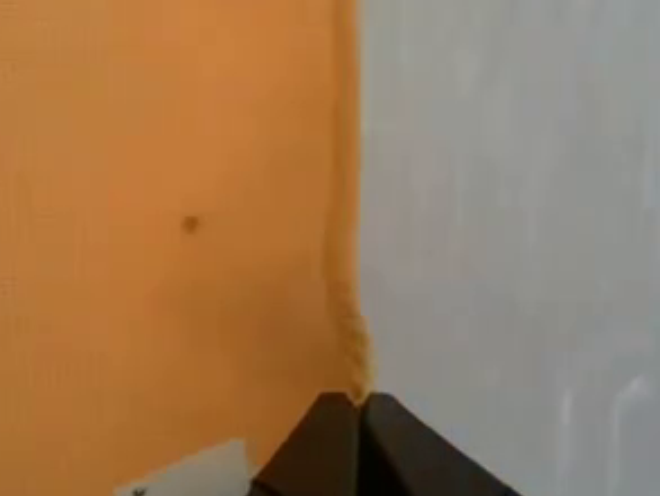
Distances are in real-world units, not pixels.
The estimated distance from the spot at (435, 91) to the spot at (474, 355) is seven centimetres.
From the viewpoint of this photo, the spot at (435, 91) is twenty centimetres away.
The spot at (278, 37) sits eighteen centimetres from the camera.
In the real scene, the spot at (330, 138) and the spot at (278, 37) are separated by three centimetres, point to point.
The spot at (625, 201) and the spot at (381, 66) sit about nine centimetres from each other.
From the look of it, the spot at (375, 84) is nineteen centimetres from the camera.
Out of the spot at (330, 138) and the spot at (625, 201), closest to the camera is the spot at (330, 138).
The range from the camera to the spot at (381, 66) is nineteen centimetres.
